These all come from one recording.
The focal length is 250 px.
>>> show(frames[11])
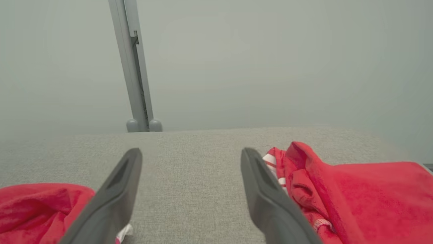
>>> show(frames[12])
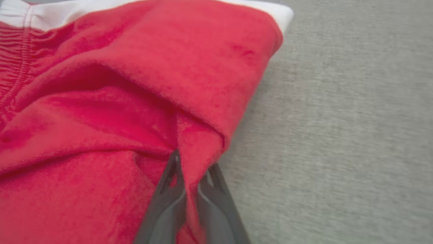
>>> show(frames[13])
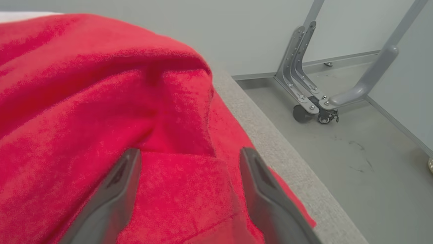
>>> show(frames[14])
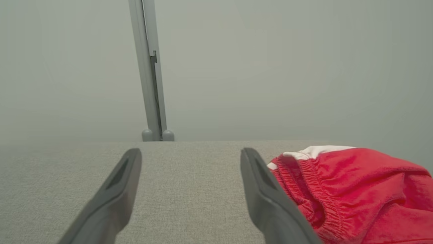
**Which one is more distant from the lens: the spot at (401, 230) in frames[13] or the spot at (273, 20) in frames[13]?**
spot at (273, 20) in frames[13]

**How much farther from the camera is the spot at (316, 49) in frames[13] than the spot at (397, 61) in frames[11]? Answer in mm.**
218

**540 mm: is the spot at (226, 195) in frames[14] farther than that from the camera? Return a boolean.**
false

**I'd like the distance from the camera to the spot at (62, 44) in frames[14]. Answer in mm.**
709

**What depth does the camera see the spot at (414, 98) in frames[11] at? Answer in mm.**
774

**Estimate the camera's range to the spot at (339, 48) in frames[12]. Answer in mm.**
159

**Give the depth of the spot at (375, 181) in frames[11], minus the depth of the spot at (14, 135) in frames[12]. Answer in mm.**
145

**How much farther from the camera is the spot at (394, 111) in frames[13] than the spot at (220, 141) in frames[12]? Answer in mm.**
700

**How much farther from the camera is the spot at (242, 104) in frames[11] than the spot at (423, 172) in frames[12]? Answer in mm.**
652

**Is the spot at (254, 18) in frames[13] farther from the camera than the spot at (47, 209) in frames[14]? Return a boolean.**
true

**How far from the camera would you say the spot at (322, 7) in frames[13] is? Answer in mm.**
809

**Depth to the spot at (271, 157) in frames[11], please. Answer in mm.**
324

